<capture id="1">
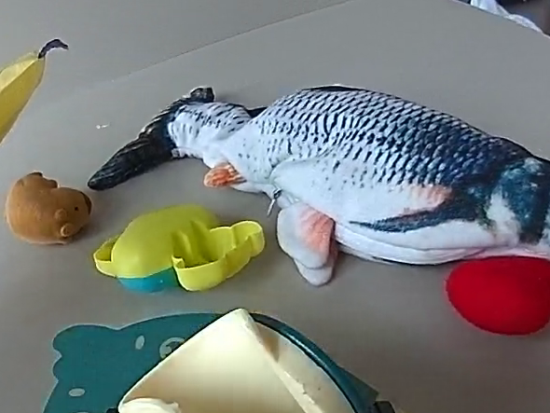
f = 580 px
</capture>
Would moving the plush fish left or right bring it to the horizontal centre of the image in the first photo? left
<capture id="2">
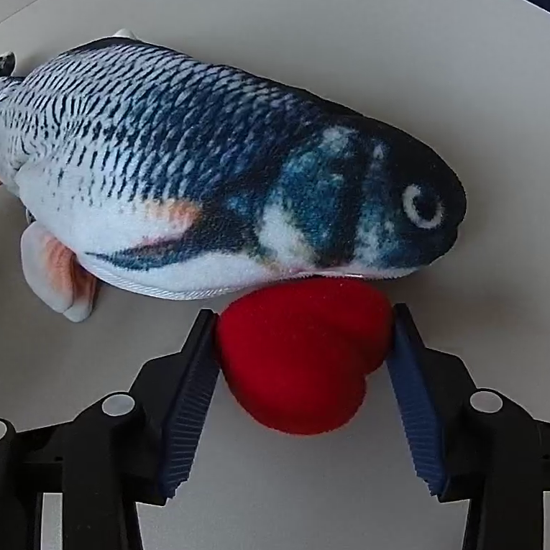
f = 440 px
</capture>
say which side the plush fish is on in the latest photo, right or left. left
